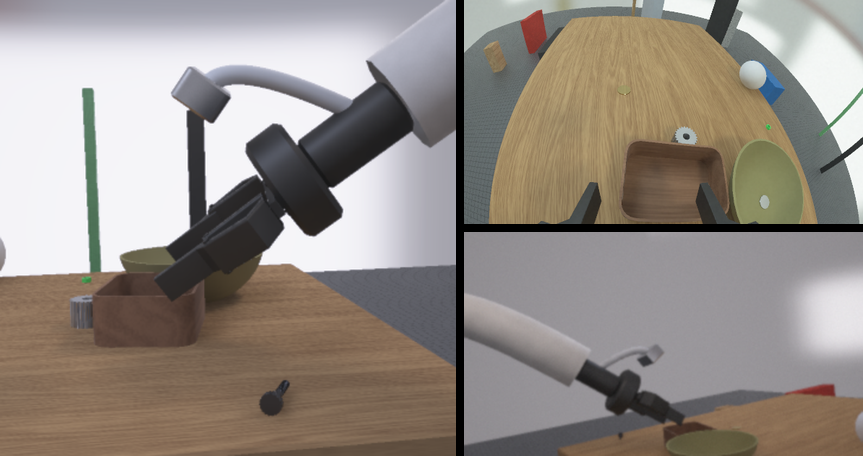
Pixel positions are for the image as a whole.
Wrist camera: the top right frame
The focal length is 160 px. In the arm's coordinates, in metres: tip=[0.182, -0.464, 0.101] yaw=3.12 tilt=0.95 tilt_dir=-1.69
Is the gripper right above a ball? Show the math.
Ball: pixel (752, 74)
Going straight down, the gripper lands at: (641, 202)
Offset right in the picture ≈ 0.220 m
Offset up in the picture ≈ 0.217 m
Picture right, in the arm's axes = (cos(yaw), sin(yaw)) = (cos(3.12), sin(3.12)) = (-1.000, 0.022)
Picture up, in the arm's axes = (-sin(yaw), cos(yaw)) = (-0.022, -1.000)
Move = offset right × picture right + offset up × picture up = 0.220 × (-1.000, 0.022) + 0.217 × (-0.022, -1.000) = (-0.225, -0.212) m
Target = tip + move = (0.182, -0.464) + (-0.225, -0.212) = (-0.043, -0.676) m
Length of the move = √((-0.225)² + (-0.212)²) = 0.309 m
Lined up (within 0.02 m)? 0.309 ≥ 0.02, so no
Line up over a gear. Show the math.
Gear: pixel (686, 134)
Going straight down, the gripper lands at: (641, 202)
Offset right in the picture ≈ 0.050 m
Offset up in the picture ≈ 0.076 m
Picture right, in the arm's axes = (cos(yaw), sin(yaw)) = (cos(3.12), sin(3.12)) = (-1.000, 0.022)
Picture up, in the arm's axes = (-sin(yaw), cos(yaw)) = (-0.022, -1.000)
Move = offset right × picture right + offset up × picture up = 0.050 × (-1.000, 0.022) + 0.076 × (-0.022, -1.000) = (-0.052, -0.075) m
Target = tip + move = (0.182, -0.464) + (-0.052, -0.075) = (0.130, -0.539) m
Length of the move = √((-0.052)² + (-0.075)²) = 0.091 m
Already lined up (within 0.02 m)? 0.091 ≥ 0.02, so no
